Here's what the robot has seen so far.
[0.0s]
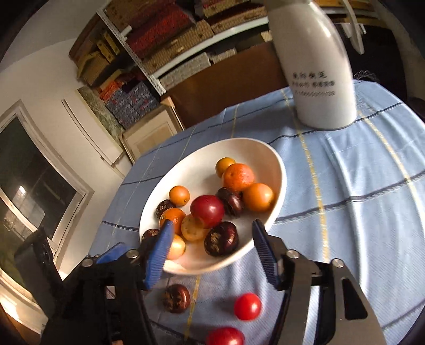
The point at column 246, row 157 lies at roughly 28.4 cm from the camera.
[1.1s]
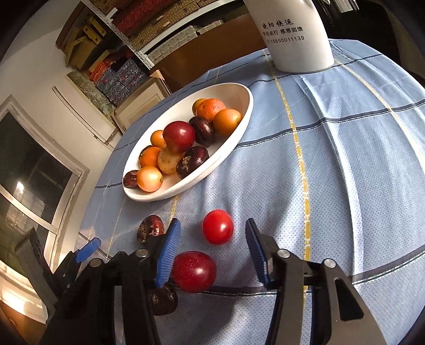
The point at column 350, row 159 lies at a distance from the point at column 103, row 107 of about 176.4 cm.
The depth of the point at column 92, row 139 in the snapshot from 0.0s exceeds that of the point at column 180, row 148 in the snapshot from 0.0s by 62.6 cm.
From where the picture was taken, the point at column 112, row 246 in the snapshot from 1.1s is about 24.4 cm away.
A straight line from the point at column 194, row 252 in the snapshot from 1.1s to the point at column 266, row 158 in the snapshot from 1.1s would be 12.2 cm long.
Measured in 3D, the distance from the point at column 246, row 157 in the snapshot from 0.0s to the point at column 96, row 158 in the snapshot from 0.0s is 140.0 cm.
